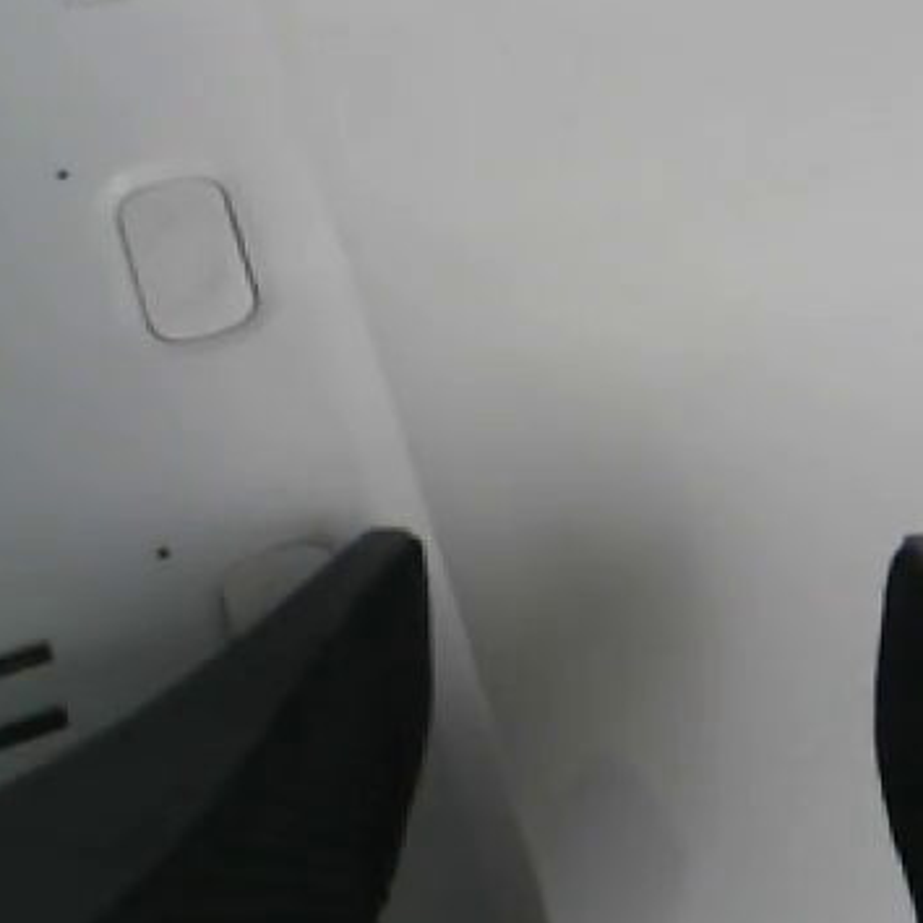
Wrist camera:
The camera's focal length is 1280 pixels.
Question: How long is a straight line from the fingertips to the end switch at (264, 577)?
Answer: 4.1 cm

